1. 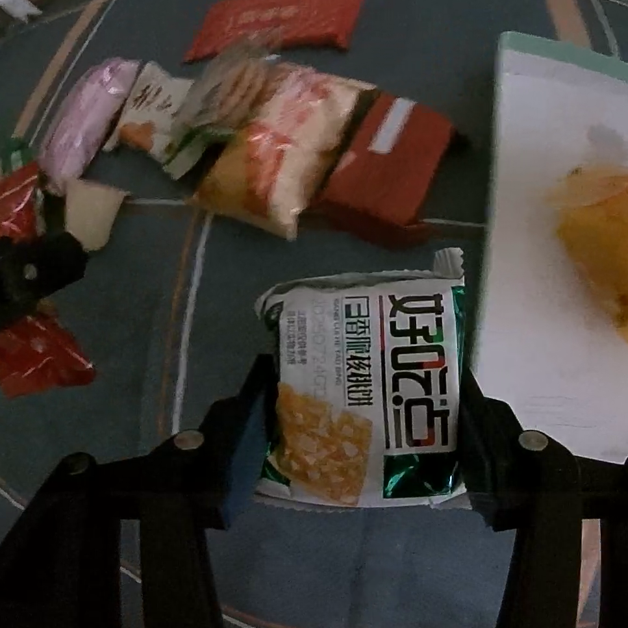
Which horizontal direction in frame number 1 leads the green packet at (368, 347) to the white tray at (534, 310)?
Right.
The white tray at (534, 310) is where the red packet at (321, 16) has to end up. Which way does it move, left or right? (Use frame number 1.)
Right.
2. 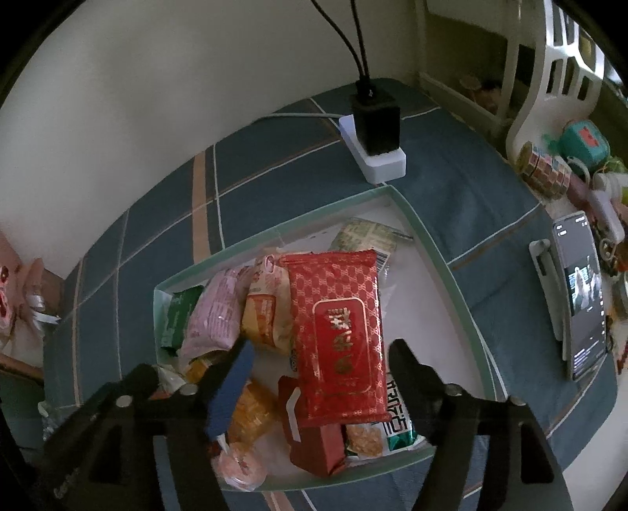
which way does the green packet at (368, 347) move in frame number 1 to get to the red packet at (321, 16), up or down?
Up.
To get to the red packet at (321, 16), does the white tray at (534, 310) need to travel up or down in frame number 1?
Up.
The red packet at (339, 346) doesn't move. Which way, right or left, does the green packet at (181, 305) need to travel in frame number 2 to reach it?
Right.
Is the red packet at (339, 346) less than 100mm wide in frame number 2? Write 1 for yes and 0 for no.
1
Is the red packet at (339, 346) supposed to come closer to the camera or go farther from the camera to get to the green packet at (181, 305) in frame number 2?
Farther.
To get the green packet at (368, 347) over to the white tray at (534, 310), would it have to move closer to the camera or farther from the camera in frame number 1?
Farther.
